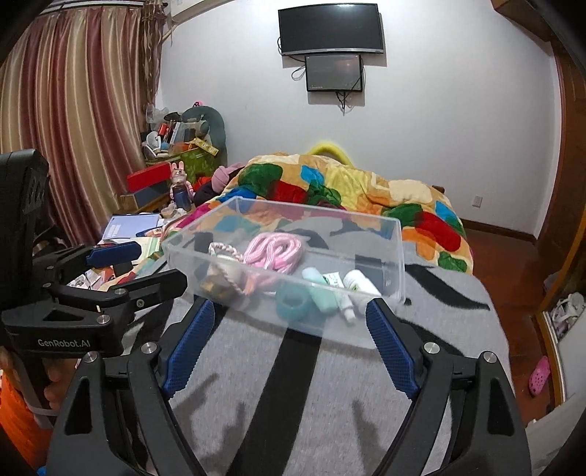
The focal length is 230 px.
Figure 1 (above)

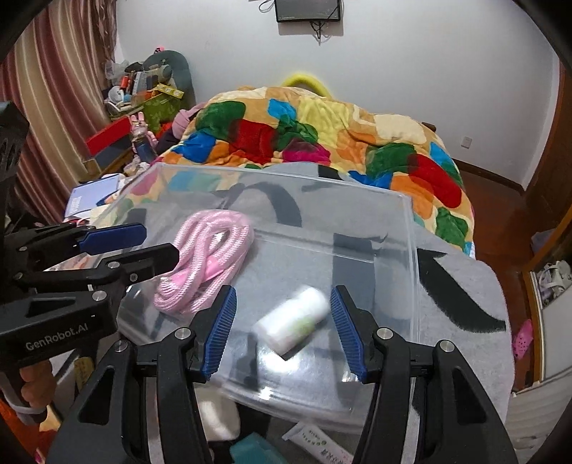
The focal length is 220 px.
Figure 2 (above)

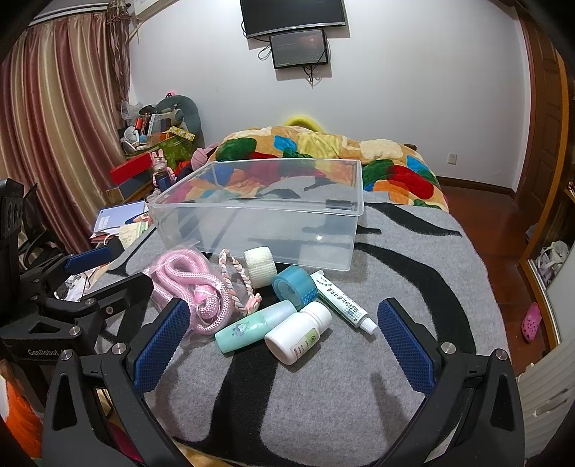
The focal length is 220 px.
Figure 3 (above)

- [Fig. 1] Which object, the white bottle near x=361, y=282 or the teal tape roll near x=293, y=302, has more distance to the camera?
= white bottle
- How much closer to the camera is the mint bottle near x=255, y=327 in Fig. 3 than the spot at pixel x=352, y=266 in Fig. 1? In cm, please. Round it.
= 14
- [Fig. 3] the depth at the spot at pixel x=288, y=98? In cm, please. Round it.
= 145
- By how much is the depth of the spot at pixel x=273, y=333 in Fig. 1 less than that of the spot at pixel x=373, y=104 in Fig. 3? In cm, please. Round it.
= 111
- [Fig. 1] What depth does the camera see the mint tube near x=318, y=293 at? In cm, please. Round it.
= 18
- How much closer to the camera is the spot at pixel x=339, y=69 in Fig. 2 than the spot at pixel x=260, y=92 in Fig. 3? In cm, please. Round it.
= 35
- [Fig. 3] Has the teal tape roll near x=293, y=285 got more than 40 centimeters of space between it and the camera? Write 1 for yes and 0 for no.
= 0
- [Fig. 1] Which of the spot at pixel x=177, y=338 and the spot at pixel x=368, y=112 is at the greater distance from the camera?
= spot at pixel x=368, y=112
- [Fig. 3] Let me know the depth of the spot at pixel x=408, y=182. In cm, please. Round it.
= 57
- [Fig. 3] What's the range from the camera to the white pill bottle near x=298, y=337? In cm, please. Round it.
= 14
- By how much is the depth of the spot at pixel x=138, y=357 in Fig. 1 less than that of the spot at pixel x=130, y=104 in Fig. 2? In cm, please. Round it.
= 109
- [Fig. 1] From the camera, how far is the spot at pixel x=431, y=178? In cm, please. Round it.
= 142
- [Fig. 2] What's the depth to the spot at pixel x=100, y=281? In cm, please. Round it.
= 7
